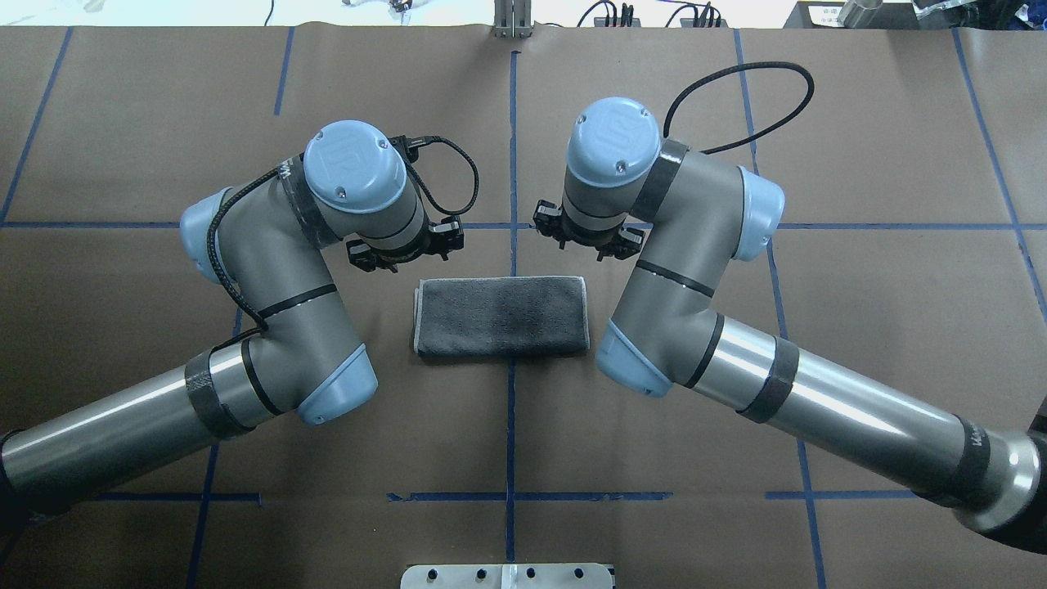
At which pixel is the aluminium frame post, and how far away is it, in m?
(512, 18), 0.989 m
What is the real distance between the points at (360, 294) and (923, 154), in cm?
93.9
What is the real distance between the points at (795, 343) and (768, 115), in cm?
40.6
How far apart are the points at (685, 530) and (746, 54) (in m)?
0.811
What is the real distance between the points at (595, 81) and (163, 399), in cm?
81.3
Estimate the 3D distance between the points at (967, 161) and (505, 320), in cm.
80.7
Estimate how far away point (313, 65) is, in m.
0.993
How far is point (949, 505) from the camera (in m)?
0.479
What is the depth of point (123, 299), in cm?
85.0
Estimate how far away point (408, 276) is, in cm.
86.4
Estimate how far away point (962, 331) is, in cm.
84.7
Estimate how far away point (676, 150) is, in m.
0.498
